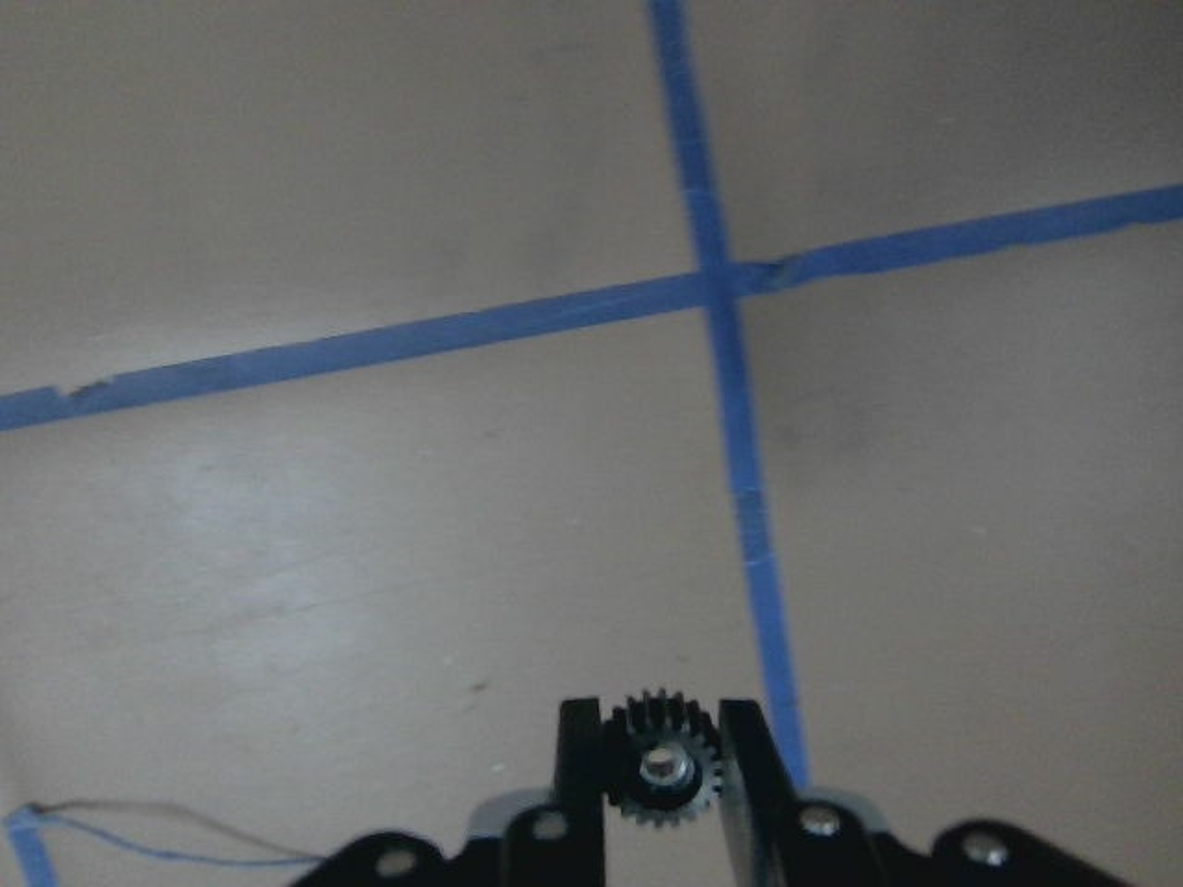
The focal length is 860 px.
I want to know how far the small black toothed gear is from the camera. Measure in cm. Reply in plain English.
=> The small black toothed gear sits 14.5cm from the camera.
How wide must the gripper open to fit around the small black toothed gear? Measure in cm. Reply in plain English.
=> In reality, the small black toothed gear is 1.8cm wide.
